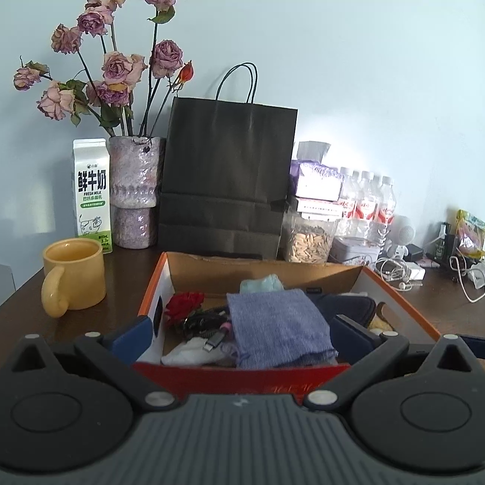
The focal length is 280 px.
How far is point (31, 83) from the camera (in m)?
0.382
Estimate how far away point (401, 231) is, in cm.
66.7
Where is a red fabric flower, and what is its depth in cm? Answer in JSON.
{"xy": [184, 304], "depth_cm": 31.8}
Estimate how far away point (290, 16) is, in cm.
51.0
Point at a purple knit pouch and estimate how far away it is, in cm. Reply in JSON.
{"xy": [277, 325], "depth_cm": 26.5}
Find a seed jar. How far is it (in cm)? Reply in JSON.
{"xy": [309, 239], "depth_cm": 58.7}
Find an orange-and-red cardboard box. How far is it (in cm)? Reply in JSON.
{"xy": [397, 299], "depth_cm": 34.9}
